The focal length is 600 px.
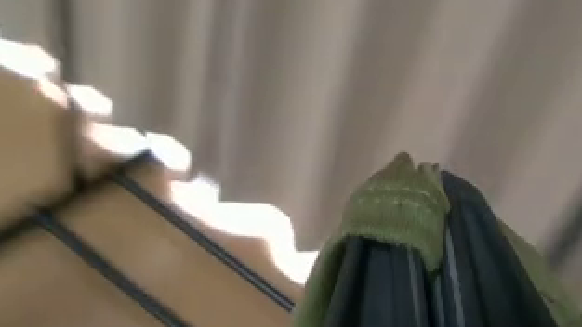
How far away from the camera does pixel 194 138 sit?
113.8 cm

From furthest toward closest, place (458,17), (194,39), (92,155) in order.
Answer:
1. (92,155)
2. (194,39)
3. (458,17)

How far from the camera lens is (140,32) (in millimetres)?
1122

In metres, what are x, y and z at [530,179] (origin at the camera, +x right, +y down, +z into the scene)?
(0.333, 0.020, 0.790)

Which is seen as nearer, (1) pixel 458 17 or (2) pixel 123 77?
(1) pixel 458 17

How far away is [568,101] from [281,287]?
1.947 feet

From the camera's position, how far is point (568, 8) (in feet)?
2.134

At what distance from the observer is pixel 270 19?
36.07 inches

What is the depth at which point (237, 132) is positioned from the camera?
1067 millimetres

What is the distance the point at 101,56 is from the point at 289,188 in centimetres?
43.0

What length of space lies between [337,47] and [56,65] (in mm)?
737

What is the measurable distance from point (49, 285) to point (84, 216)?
0.151 m

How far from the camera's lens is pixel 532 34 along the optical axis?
674 millimetres

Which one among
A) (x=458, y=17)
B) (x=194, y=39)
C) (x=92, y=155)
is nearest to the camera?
(x=458, y=17)

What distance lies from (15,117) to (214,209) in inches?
17.48

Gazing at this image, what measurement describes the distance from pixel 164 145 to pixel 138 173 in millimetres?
82

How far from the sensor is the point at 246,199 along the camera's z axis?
1.180m

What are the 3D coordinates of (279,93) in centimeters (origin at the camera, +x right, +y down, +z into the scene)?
(-1.1, -11.2, 100.2)

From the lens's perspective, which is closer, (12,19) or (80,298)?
(80,298)

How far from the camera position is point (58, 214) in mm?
1128

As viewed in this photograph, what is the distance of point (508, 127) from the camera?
77.2cm

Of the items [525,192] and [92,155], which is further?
[92,155]

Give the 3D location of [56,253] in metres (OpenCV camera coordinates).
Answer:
(-0.389, 0.155, 1.067)
